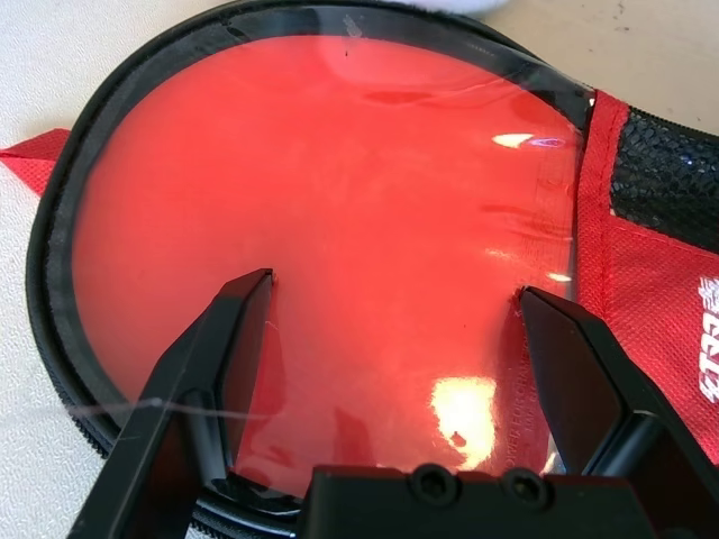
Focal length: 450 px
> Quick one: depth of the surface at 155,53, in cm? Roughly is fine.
15 centimetres
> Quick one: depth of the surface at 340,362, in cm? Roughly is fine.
12 centimetres
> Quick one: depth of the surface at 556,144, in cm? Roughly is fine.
15 centimetres
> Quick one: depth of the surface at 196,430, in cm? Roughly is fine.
8 centimetres
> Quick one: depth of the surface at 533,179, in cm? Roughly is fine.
14 centimetres
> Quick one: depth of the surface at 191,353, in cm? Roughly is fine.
8 centimetres
